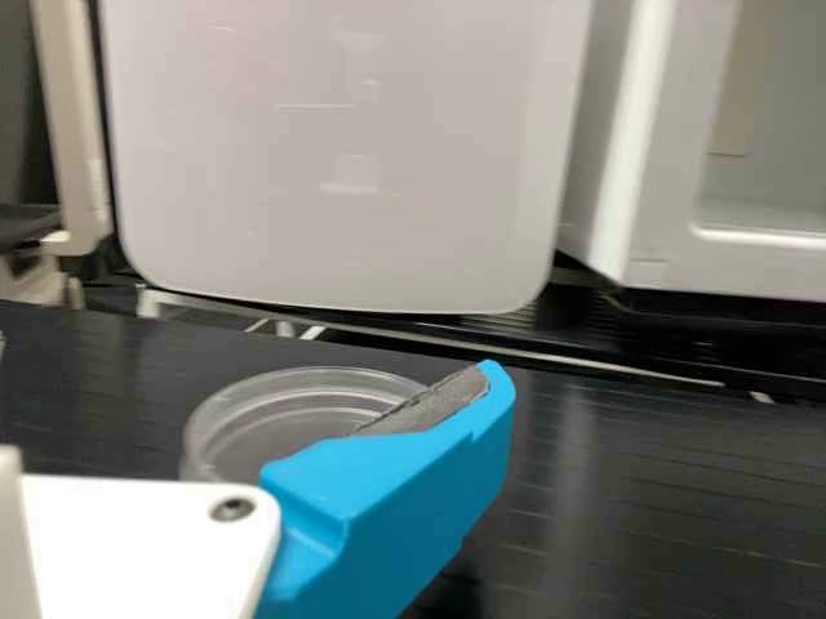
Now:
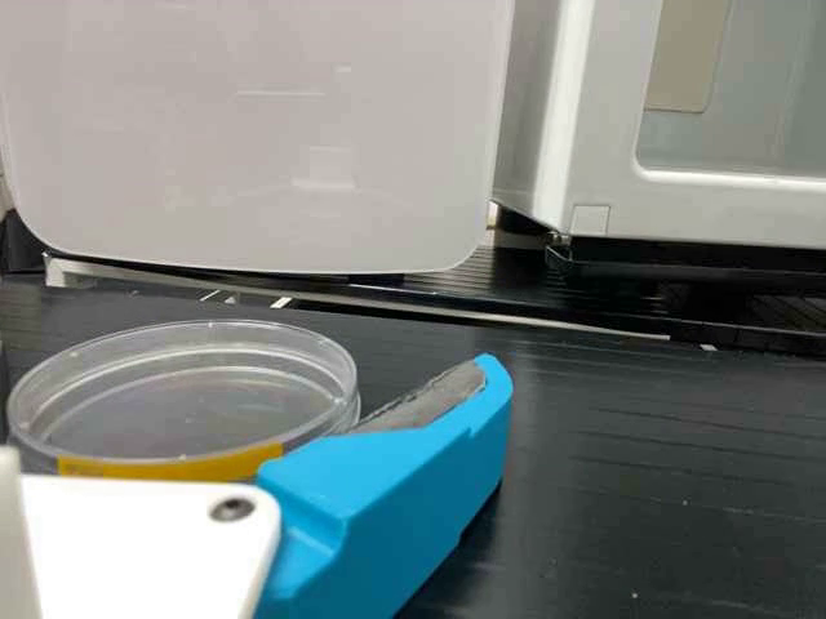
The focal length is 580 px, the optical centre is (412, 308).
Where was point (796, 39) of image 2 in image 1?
out of view
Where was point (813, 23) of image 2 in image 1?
out of view
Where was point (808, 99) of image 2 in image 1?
out of view
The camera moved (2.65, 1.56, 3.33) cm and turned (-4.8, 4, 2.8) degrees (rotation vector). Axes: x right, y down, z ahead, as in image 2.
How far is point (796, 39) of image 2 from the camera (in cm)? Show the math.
In image 1: out of view, so can't triangulate
Depth by eye ≈ 50.2 cm
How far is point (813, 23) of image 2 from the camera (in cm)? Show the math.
In image 1: out of view, so can't triangulate
Depth by eye ≈ 49.0 cm
